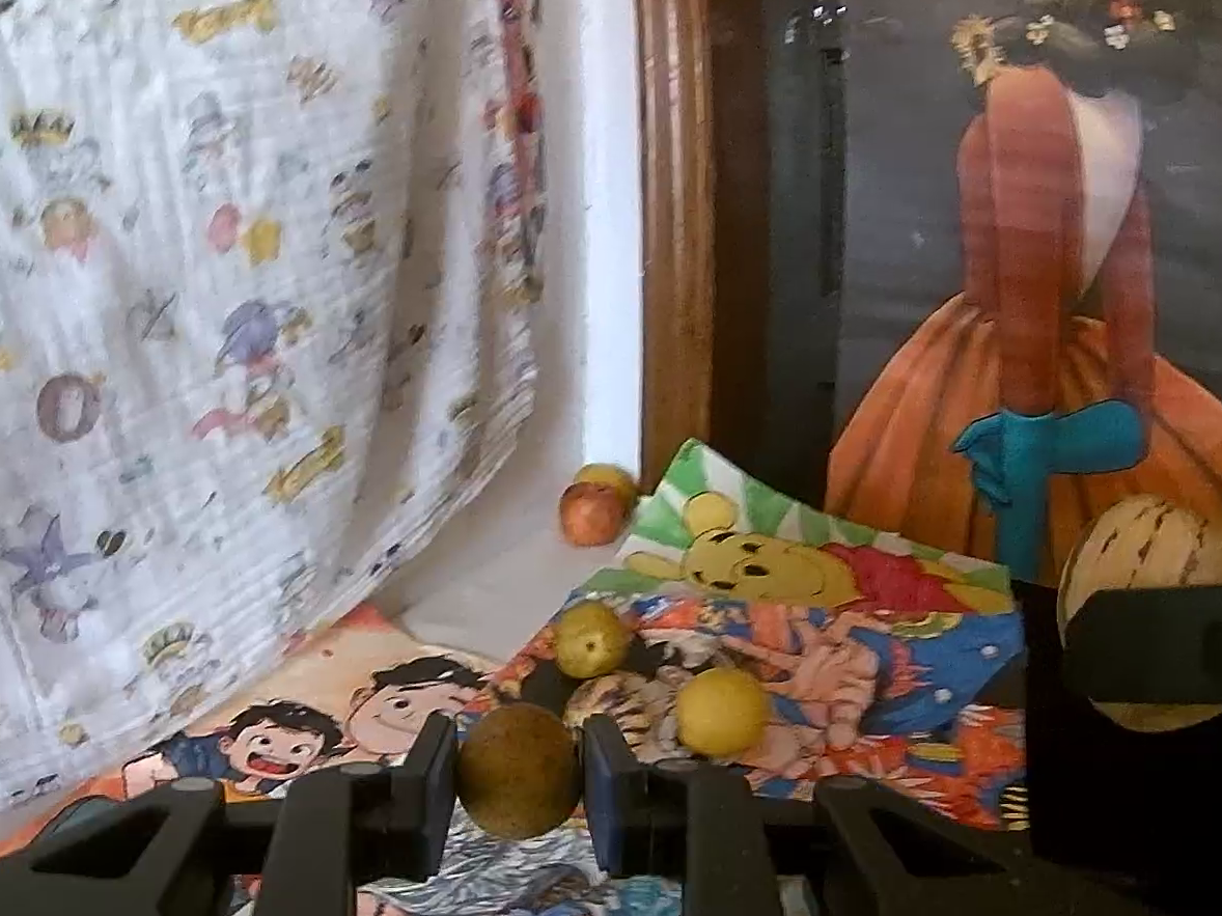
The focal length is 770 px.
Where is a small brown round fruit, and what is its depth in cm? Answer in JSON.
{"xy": [520, 767], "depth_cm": 14.0}
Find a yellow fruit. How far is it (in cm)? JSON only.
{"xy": [721, 710], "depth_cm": 44.3}
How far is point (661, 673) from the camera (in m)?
0.555
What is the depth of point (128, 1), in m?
0.296
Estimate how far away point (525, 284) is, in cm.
65.3
